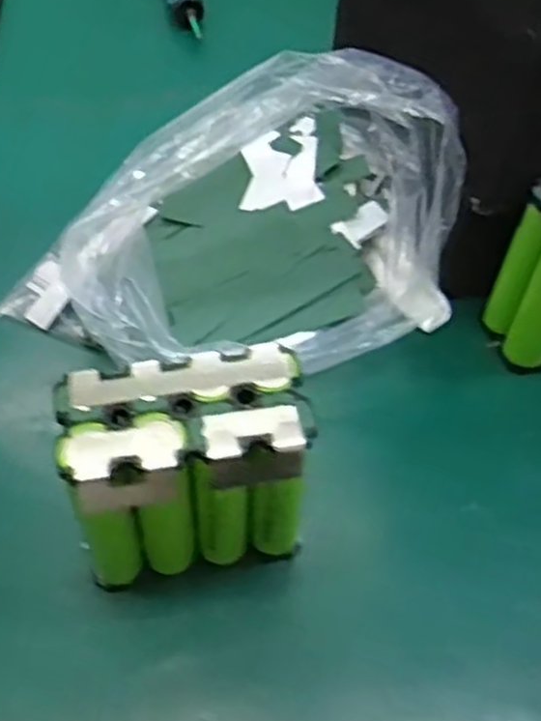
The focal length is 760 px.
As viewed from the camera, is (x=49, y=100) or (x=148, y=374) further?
(x=49, y=100)

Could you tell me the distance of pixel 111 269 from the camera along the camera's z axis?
605 mm

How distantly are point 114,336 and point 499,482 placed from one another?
30.6cm

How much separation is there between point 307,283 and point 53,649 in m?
0.342

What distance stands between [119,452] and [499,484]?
315mm

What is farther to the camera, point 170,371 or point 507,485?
point 507,485

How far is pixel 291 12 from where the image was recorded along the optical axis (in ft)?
3.268

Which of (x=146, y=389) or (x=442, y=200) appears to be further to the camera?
(x=442, y=200)

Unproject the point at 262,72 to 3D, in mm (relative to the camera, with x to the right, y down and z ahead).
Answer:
(-6, -228, 598)

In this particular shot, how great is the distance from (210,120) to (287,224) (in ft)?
0.380

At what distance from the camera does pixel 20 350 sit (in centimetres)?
62.0

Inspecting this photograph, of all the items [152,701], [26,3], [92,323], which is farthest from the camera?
[26,3]

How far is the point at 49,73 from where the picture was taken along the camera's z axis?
881 millimetres

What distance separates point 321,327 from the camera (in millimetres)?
625

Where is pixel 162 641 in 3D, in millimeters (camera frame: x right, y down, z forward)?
(-68, 176, 483)

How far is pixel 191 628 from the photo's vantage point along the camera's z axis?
0.488 m

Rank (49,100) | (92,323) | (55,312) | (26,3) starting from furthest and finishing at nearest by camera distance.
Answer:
(26,3)
(49,100)
(55,312)
(92,323)

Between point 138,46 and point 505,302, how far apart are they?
580 millimetres

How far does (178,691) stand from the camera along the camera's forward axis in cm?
46.1

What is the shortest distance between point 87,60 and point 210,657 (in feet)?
2.338

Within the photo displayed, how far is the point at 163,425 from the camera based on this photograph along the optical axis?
0.407 m

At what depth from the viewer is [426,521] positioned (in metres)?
0.577

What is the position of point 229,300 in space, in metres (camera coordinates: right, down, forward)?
(-0.035, -0.052, 0.648)
